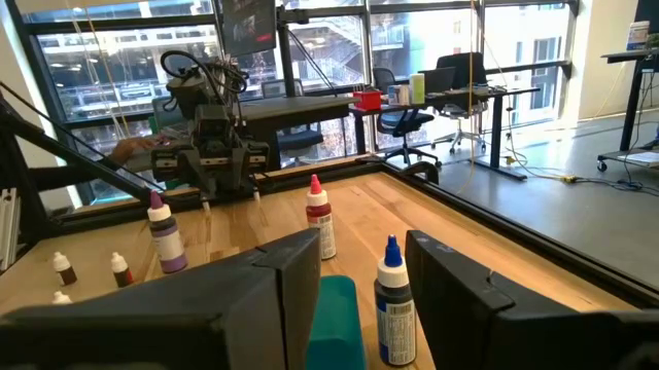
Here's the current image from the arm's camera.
[INFO] TCP line-up move for the blue-topped bottle at [394, 303]: Right 3.6 cm, then down 12.7 cm
[INFO] the pink-topped bottle at [319, 207] lateral displacement from the fingertips: Left 3.3 cm
[INFO] remaining stroke from the gripper tips to the blue-topped bottle at [394, 303]: 12.1 cm
[INFO] TCP advance needed to reach the pink-topped bottle at [319, 207]: 30.8 cm
